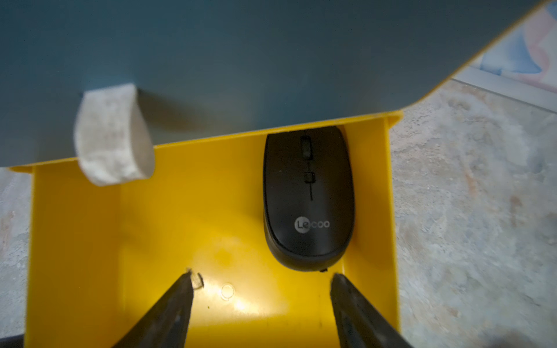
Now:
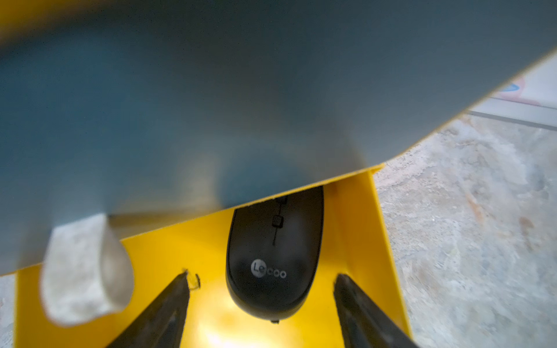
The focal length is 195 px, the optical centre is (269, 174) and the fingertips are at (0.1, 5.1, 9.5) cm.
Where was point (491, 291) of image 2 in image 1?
[468, 257]
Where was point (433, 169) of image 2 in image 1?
[438, 140]
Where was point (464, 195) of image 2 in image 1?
[462, 169]
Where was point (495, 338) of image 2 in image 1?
[463, 296]
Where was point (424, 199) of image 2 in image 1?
[423, 168]
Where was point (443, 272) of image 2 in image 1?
[427, 236]
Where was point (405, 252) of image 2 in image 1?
[395, 214]
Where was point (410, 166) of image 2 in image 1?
[415, 135]
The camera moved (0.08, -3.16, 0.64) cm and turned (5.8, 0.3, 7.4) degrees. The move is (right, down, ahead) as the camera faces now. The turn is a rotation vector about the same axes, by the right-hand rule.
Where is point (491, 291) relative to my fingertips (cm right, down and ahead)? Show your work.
In image 1: (468, 257)
Lens distortion: small
Without the rotation = (468, 257) rotated by (-5.8, -0.3, -7.4) degrees = (485, 253)
Disparity in y = 253 − 291 = -38 px
Pixels from centre = 253 − 174 = 79 px
Depth = (focal length × move down − pixels from centre × move ahead) / disparity = (195 × (-3.16) − 79 × 0.64) / (-38) = (-616.2 − 50.56) / (-38) = -666.76 / (-38) = 17.5 cm
Right of the camera ≈ 20.0 cm
Down from the camera ≈ 9.7 cm
Offset = (right, down, depth) − fingertips = (20.0, 9.7, 17.5) − (0.1, 5.1, 9.5) = (19.9, 4.6, 8.0) cm
If I closed now, would that point be between the fingertips? no
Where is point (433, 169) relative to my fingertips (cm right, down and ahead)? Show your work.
In image 1: (438, 140)
Lens distortion: small, but non-square pixels can throw off triangulation
Depth ≈ 21.7 cm
Right of the camera ≈ 18.4 cm
Down from the camera ≈ -0.5 cm
Offset = (right, down, depth) − fingertips = (18.4, -0.5, 21.7) − (0.1, 5.1, 9.5) = (18.3, -5.6, 12.2) cm
If I closed now, would that point be between the fingertips? no
